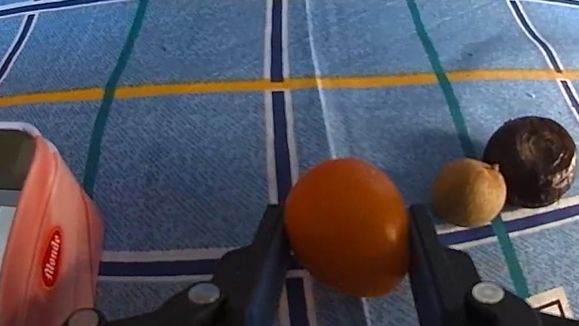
<question>For a two-finger grasp, how wide is the orange at 344,212? Give it in millimeters. Number only.</question>
<answer>32</answer>
<question>hey which is further back, the orange at 344,212 or the small green-yellow fruit at 470,188</question>
<answer>small green-yellow fruit</answer>
<question>Taking depth into account, what's the distance between the small green-yellow fruit at 470,188 and the orange at 344,212? Give it in millimeters. Number only.</question>
<answer>51</answer>
